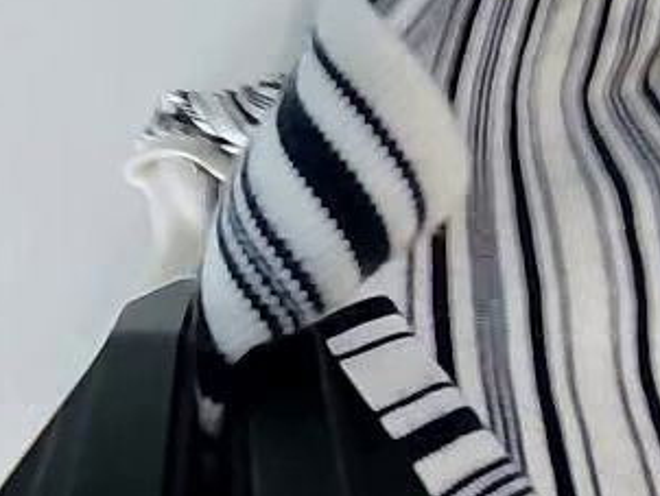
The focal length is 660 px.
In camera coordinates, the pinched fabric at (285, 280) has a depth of 64 millimetres.
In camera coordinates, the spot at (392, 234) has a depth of 64 millimetres.
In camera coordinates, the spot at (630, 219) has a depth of 200 millimetres.
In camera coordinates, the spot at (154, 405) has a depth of 59 millimetres.
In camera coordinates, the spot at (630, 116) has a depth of 223 millimetres.
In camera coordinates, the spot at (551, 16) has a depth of 239 millimetres.
